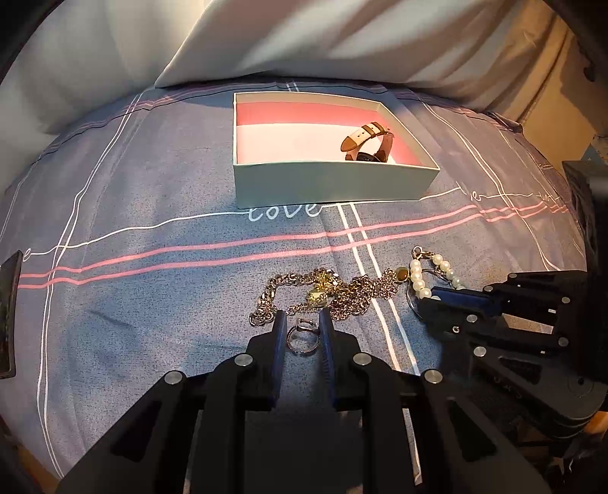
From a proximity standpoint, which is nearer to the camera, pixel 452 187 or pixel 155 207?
pixel 155 207

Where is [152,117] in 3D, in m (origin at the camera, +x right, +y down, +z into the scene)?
(-0.247, -0.227, 0.274)

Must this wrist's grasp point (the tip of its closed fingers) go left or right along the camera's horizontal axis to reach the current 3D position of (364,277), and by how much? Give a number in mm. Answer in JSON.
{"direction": "right", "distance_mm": 50}

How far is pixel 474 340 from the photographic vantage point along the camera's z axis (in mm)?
96

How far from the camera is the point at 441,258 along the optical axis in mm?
191

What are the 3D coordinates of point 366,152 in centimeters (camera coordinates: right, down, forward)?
(8.1, -13.1, 26.9)

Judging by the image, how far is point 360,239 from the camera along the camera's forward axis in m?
0.199

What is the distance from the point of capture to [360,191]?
0.689ft

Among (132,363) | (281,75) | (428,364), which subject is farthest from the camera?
(281,75)

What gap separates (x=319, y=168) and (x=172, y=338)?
0.164 metres

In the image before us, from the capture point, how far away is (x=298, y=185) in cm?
18.7

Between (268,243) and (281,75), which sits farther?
(281,75)

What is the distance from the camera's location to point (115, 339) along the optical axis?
0.393 ft

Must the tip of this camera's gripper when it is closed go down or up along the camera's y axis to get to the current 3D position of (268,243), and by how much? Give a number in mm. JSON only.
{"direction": "up", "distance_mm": 44}

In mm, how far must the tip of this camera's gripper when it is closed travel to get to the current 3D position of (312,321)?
26

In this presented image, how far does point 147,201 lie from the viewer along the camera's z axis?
0.617 ft

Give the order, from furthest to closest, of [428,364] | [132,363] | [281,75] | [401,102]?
[401,102] → [281,75] → [428,364] → [132,363]

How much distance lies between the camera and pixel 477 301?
123mm

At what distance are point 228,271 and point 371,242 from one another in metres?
0.122

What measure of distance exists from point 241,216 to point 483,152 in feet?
1.575

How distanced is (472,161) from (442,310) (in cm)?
33.8

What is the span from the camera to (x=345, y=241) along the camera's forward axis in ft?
0.647

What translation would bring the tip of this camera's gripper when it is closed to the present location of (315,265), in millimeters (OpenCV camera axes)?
(10, -27, 49)

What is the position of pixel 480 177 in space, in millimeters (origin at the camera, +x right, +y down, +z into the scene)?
(294, -131, 289)

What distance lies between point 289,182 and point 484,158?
0.409 m

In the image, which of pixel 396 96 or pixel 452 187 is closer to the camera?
pixel 452 187

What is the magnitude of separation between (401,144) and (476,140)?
0.298 metres
